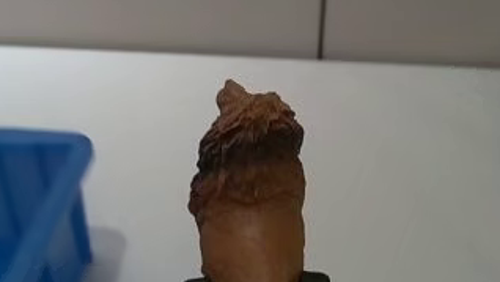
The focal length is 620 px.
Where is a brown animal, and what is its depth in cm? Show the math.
Position in the image: (249, 186)
Edge pixels: (199, 250), (303, 251)
Apparent size = √((303 - 199)² + (251 - 250)²) = 104 px
True size ≈ 2.8 cm
Distance = focal length × true size / apparent size = 620 × 2.8 / 104 = 16.7 cm
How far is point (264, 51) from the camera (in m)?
0.56
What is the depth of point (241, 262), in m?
0.16
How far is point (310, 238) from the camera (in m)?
0.36
